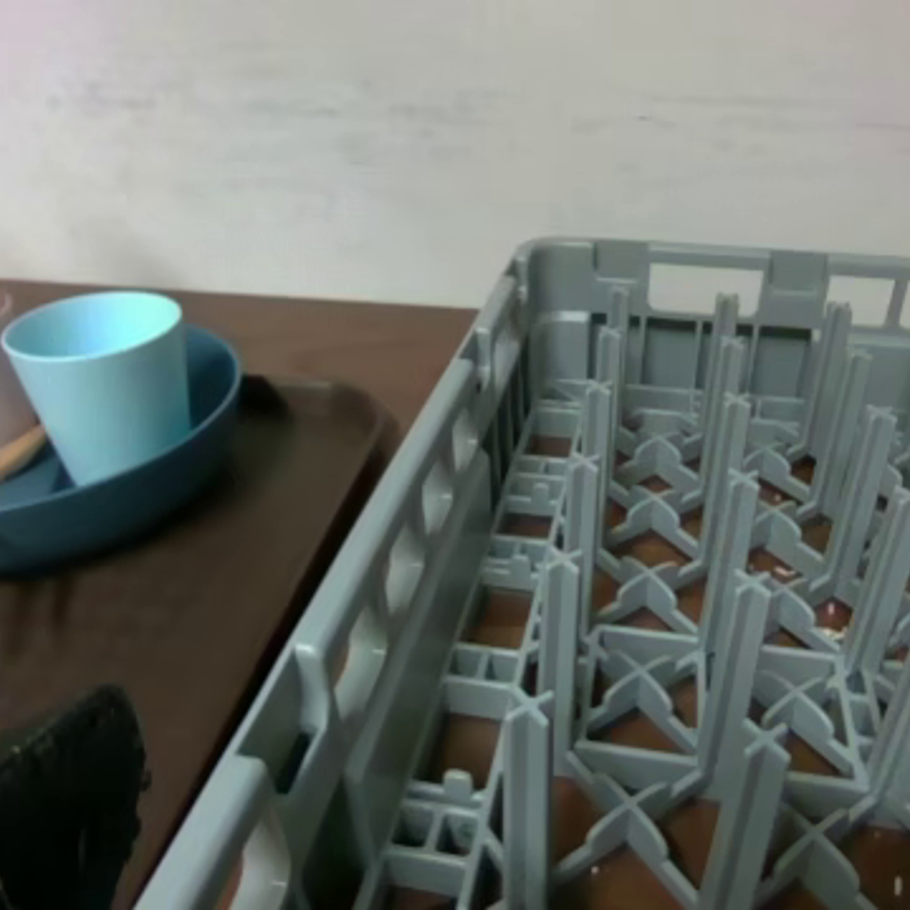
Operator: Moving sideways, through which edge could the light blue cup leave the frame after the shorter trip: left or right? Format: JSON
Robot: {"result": "left"}
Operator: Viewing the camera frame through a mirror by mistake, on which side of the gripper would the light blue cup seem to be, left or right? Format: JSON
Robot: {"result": "right"}
